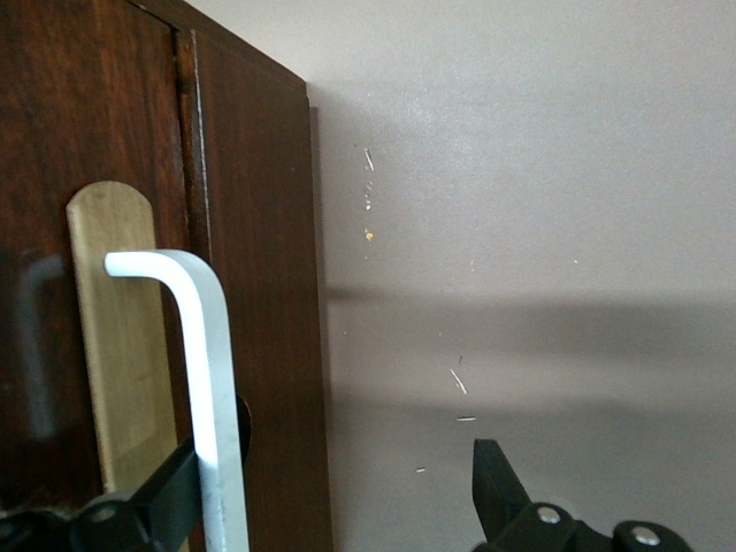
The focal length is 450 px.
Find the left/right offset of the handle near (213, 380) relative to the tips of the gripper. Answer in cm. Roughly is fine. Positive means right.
-4
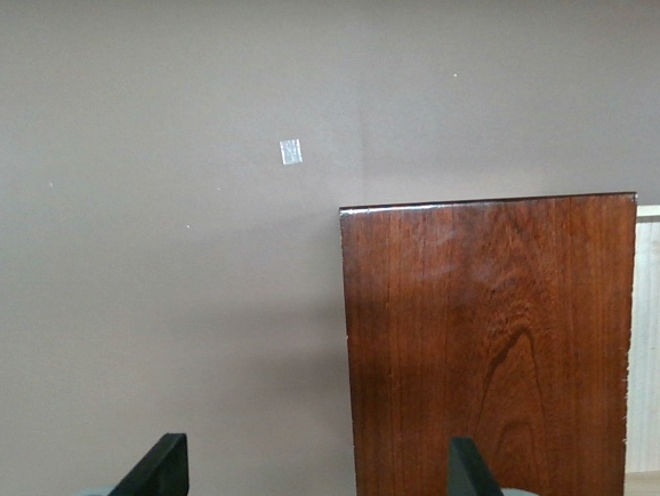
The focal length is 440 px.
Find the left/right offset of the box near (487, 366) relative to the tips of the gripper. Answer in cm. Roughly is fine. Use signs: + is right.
13
